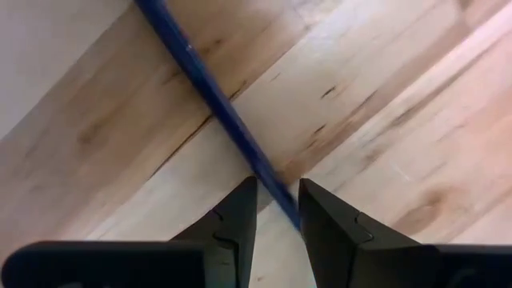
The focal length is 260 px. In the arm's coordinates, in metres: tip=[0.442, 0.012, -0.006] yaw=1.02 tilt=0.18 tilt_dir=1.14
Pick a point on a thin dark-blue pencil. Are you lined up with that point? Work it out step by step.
Thin dark-blue pencil: at (209, 88)
Where the gripper would land: (281, 191)
Gap right in the picture ≈ -0.027 m
Gap up in the picture ≈ 0.044 m
Picture right, in the arm's axes = (cos(yaw), sin(yaw)) = (cos(1.02), sin(1.02)) = (0.523, 0.852)
Picture up, in the arm's axes = (-sin(yaw), cos(yaw)) = (-0.852, 0.523)
Move = gap right * picture right + gap up * picture up = -0.027 * (0.523, 0.852) + 0.044 * (-0.852, 0.523) = (-0.052, 0.000) m
New position = tip + move = (0.442, 0.012) + (-0.052, 0.000) = (0.390, 0.012) m
Distance to move = sqrt((-0.052)^2 + 0.000^2) = 0.052 m
Lined up (within 0.02 m)? 0.052 >= 0.02, so no
